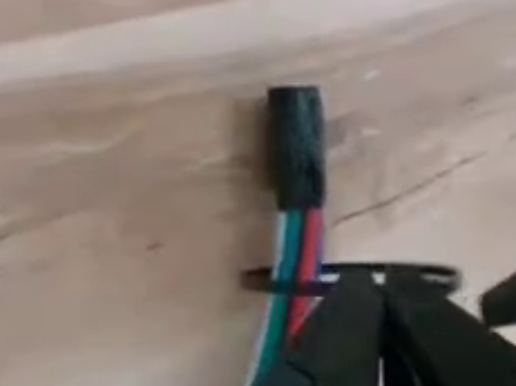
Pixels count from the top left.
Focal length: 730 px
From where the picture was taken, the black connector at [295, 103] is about 21.6 centimeters away.
